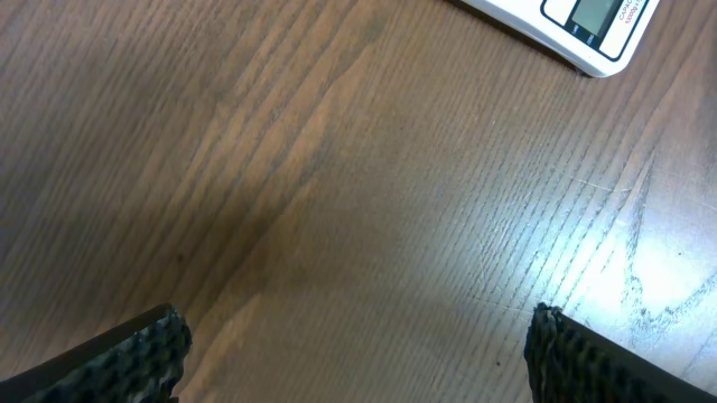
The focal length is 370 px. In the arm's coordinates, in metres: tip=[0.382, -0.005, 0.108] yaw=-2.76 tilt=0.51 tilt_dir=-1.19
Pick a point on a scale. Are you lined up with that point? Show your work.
Scale: at (590, 29)
Where the gripper would land: (359, 270)
Error right in the image ≈ 0.129 m
Error up in the image ≈ 0.136 m
Image right, in the arm's axes = (cos(yaw), sin(yaw)) = (cos(-2.76), sin(-2.76)) = (-0.928, -0.372)
Image up, in the arm's axes = (-sin(yaw), cos(yaw)) = (0.372, -0.928)
Move = error right × image right + error up × image up = 0.129 × (-0.928, -0.372) + 0.136 × (0.372, -0.928) = (-0.069, -0.174) m
New position = tip + move = (0.382, -0.005) + (-0.069, -0.174) = (0.313, -0.179) m
Distance to move = √((-0.069)² + (-0.174)²) = 0.187 m
Lined up (within 0.02 m)? 0.187 ≥ 0.02, so no
